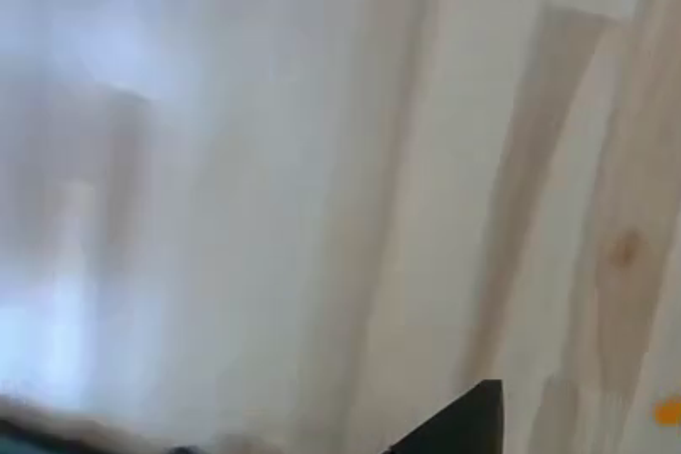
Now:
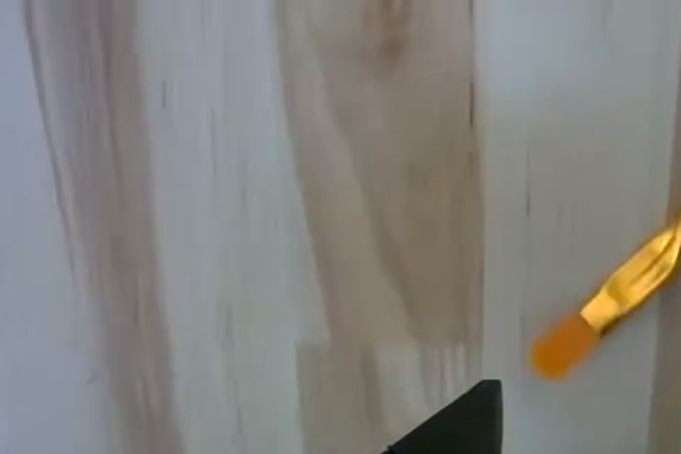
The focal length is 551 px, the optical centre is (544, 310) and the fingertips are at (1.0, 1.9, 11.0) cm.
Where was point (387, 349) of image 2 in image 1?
[585, 389]
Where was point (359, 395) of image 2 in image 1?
[567, 410]
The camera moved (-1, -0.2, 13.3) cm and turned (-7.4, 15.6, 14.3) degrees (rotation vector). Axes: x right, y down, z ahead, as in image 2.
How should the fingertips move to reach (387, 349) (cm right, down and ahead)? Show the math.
In image 1: (585, 389)
Lens distortion: small
Without the rotation = (585, 389) rotated by (7.4, -15.6, -14.3) degrees = (445, 324)
Parallax in x = 445 - 387 = 58 px
Pixels from centre = 445 - 544 = -99 px
Depth = (focal length · move right - pixels from centre · move ahead) / parallax = (551 · (-1) - (-99) · 13.3) / 58 = (-551 - (-1316.7)) / 58 = 765.7 / 58 = 13.2 cm
Right of the camera = (x - centre x) · depth / focal length = (387 - 544) · 13.2 / 551 = -3.8 cm
Down from the camera = (y - centre y) · depth / focal length = (349 - 310) · 13.2 / 551 = 0.9 cm
Offset = (right, down, depth) - fingertips = (-3.8, 0.9, 13.2) - (1.0, 1.9, 11.0) = (-4.8, -1.0, 2.2) cm
Between the fingers? no
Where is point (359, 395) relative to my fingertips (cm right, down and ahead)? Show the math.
In image 1: (567, 410)
Lens distortion: small
Without the rotation = (567, 410) rotated by (7.4, -15.6, -14.3) degrees = (432, 349)
Parallax in x = 432 - 359 = 73 px
Pixels from centre = 432 - 544 = -112 px
Depth = (focal length · move right - pixels from centre · move ahead) / parallax = (551 · (-1) - (-112) · 13.3) / 73 = (-551 - (-1489.6)) / 73 = 938.6 / 73 = 12.9 cm
Right of the camera = (x - centre x) · depth / focal length = (359 - 544) · 12.9 / 551 = -4.3 cm
Down from the camera = (y - centre y) · depth / focal length = (395 - 310) · 12.9 / 551 = 2.0 cm
Offset = (right, down, depth) - fingertips = (-4.3, 2.0, 12.9) - (1.0, 1.9, 11.0) = (-5.3, 0.1, 1.9) cm
Between the fingers? no
